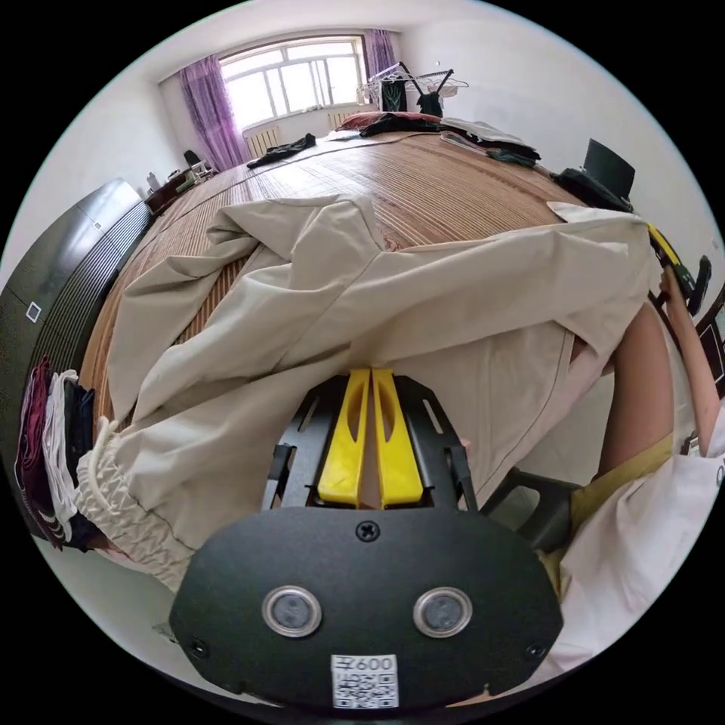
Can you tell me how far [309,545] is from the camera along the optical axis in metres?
0.042

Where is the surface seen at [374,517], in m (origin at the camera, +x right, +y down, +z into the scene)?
(0.002, 0.039, 0.049)

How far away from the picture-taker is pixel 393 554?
4.1cm

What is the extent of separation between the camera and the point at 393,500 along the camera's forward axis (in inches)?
2.41

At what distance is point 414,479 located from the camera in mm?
66

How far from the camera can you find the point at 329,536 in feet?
0.146

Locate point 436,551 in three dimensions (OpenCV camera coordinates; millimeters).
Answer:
(18, 46, 40)

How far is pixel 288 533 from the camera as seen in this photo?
1.74 inches

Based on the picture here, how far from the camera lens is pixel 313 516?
0.049 m

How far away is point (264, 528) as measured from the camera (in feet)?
0.146

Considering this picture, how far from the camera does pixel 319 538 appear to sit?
0.144ft

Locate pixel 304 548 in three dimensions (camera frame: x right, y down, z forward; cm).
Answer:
(-1.6, 4.5, 4.1)
